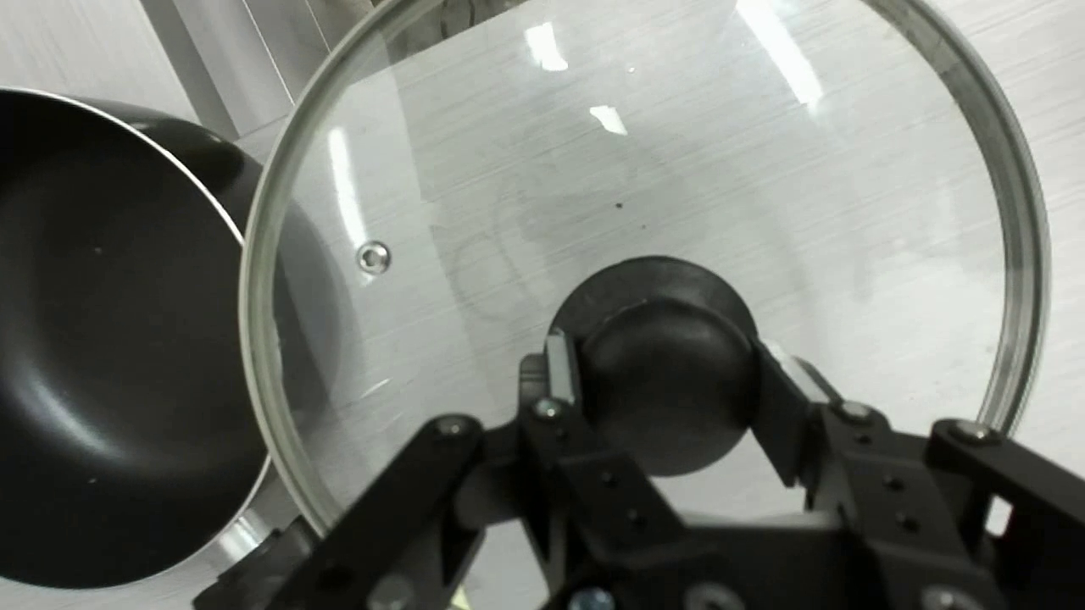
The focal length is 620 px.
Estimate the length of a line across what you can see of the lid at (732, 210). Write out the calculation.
True span ~ 25.1 cm
Edges: (242, 283), (1032, 166)
Span in pixels = sqrt((1032 - 242)**2 + (283 - 166)**2) = 799 px
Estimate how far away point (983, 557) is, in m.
0.115
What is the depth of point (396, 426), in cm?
39.8
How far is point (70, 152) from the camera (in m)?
0.347
